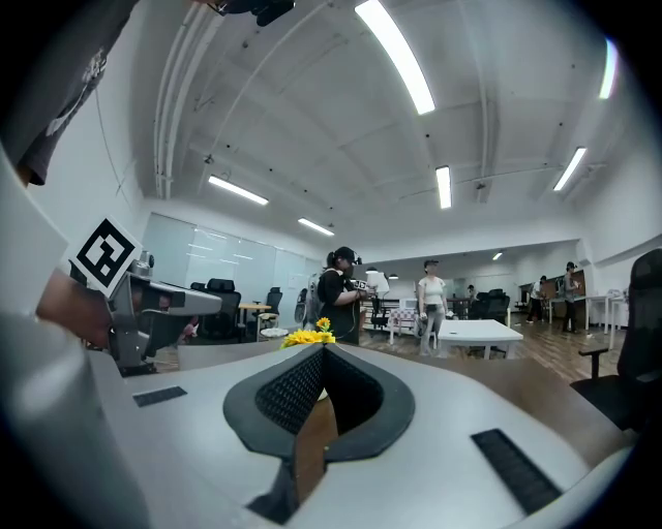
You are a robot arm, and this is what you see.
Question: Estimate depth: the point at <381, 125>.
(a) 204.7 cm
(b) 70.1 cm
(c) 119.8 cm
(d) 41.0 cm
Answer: a

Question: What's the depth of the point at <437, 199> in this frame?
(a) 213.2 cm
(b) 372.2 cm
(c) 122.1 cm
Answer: b

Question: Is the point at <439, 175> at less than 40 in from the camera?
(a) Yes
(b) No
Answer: b

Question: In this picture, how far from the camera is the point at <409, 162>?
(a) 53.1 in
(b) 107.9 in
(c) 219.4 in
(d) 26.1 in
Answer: b

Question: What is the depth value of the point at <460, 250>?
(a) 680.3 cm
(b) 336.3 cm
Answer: b

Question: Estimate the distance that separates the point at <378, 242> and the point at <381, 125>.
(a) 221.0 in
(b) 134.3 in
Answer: b

